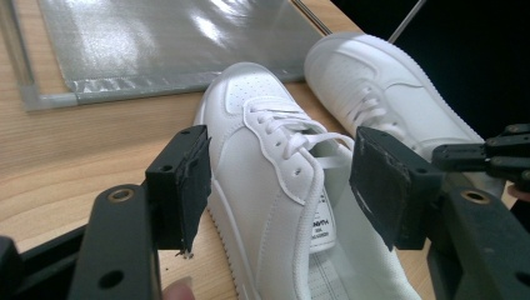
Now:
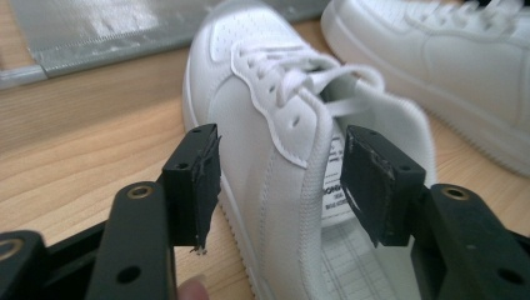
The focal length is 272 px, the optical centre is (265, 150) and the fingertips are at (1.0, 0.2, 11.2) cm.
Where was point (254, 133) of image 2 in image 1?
[262, 174]
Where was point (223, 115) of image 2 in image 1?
[234, 157]
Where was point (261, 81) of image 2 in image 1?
[269, 136]
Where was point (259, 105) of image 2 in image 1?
[267, 154]
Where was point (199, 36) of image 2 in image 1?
[214, 90]
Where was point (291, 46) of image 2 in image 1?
[291, 111]
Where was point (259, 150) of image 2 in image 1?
[267, 189]
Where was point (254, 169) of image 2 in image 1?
[261, 203]
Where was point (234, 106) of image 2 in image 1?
[244, 151]
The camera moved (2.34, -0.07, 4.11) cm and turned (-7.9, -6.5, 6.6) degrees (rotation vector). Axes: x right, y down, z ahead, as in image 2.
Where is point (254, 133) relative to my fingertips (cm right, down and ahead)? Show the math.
Match in image 1: (262, 174)
Lens distortion: small
Without the rotation = (262, 174) rotated by (7.9, 6.5, -6.6) degrees = (294, 135)
Shift in x = 294 - 254 = 40 px
Pixels from centre = 294 - 265 = 29 px
Depth = (focal length * move right - pixels from centre * move ahead) / shift = (272 * 2.34 - 29 * 4.11) / 40 = (636.48 - 119.19) / 40 = 517.29 / 40 = 12.9 cm
Right of the camera = (x - centre x) * depth / focal length = (254 - 265) * 12.9 / 272 = -0.5 cm
Down from the camera = (y - centre y) * depth / focal length = (133 - 150) * 12.9 / 272 = -0.8 cm
Offset = (right, down, depth) - fingertips = (-0.5, -0.8, 12.9) - (1.0, 0.2, 11.2) = (-1.5, -1.0, 1.7) cm
Is that point where the fingertips would close? no
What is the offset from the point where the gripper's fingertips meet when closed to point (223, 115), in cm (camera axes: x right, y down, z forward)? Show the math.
Match in image 1: (234, 157)
Lens distortion: small
Without the rotation = (234, 157) rotated by (7.9, 6.5, -6.6) degrees = (264, 121)
Shift in x = 264 - 223 = 41 px
Pixels from centre = 264 - 265 = -1 px
Depth = (focal length * move right - pixels from centre * move ahead) / shift = (272 * 2.34 - (-1) * 4.11) / 41 = (636.48 - (-4.11)) / 41 = 640.59 / 41 = 15.6 cm
Right of the camera = (x - centre x) * depth / focal length = (223 - 265) * 15.6 / 272 = -2.4 cm
Down from the camera = (y - centre y) * depth / focal length = (115 - 150) * 15.6 / 272 = -2.0 cm
Offset = (right, down, depth) - fingertips = (-2.4, -2.0, 15.6) - (1.0, 0.2, 11.2) = (-3.4, -2.2, 4.4) cm
Is that point where the fingertips would close? no
